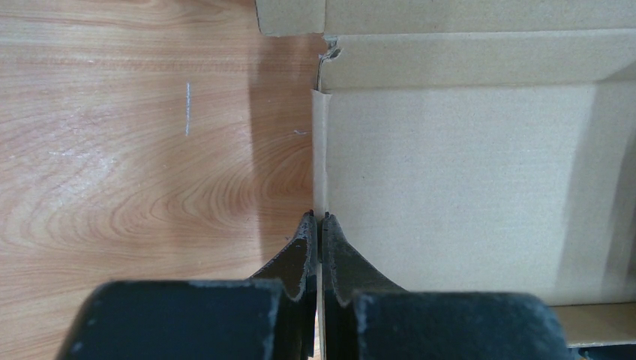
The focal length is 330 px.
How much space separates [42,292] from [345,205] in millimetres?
140

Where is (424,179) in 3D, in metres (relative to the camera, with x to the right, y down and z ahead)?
(0.056, -0.002, 0.182)

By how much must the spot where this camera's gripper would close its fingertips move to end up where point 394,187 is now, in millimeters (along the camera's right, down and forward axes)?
(40, -15, 29)

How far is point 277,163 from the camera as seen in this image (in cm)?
17.0

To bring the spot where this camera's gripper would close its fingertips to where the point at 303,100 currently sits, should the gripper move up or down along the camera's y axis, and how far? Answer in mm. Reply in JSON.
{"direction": "up", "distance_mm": 60}

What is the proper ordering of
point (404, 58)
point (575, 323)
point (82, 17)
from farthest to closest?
point (575, 323), point (404, 58), point (82, 17)

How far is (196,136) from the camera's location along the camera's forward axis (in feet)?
0.49

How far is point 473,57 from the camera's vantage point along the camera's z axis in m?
0.16

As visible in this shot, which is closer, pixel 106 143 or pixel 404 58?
pixel 106 143

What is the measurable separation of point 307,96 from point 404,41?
0.05 meters

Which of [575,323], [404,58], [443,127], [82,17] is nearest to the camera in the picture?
[82,17]

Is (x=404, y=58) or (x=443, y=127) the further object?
(x=443, y=127)

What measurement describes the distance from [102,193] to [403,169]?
144 mm

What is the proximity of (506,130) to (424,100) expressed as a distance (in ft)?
0.19

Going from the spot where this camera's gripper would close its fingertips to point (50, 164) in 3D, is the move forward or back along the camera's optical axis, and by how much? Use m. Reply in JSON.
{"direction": "back", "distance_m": 0.022}

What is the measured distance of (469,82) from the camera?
174mm

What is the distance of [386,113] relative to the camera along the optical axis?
167mm

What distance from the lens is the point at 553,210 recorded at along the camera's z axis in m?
0.21

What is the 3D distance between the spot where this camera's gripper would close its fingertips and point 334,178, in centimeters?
2.7

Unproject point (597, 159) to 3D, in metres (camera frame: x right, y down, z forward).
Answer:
(0.171, -0.015, 0.200)

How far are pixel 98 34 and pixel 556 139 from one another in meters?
0.24

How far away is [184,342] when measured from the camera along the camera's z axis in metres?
0.03

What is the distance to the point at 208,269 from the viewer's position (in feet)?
0.55

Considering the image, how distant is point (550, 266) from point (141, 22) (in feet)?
0.88

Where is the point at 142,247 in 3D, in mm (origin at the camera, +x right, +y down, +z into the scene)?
(-84, 30, 150)

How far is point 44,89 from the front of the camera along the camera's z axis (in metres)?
0.12

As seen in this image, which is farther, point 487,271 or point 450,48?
point 487,271
